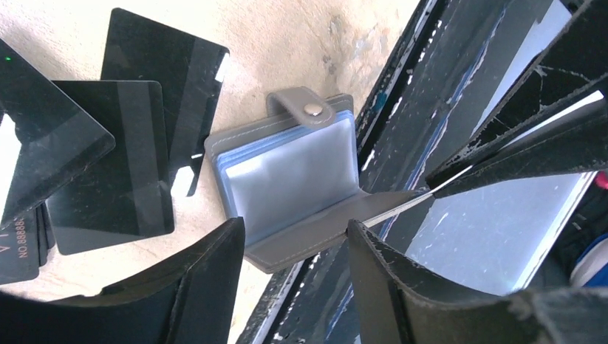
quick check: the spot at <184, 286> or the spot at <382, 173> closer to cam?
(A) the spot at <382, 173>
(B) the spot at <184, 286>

(B) the spot at <184, 286>

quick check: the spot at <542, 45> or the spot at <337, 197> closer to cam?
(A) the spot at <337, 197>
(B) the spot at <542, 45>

(A) the spot at <337, 197>

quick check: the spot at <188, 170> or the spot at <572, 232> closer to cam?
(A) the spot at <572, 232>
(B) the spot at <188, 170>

(B) the spot at <188, 170>

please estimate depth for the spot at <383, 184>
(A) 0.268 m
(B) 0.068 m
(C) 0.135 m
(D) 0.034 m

(A) 0.268 m

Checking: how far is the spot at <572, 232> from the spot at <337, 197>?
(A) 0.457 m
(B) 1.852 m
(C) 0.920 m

(C) 0.920 m

